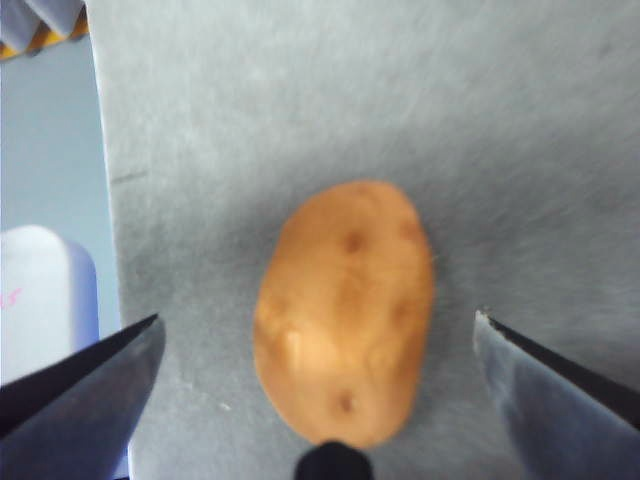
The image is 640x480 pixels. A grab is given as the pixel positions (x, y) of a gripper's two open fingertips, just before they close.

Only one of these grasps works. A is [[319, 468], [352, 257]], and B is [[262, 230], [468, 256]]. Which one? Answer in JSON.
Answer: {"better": "B", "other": "finger_hits_object"}

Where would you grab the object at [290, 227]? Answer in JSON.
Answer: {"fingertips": [[244, 306], [463, 316]]}

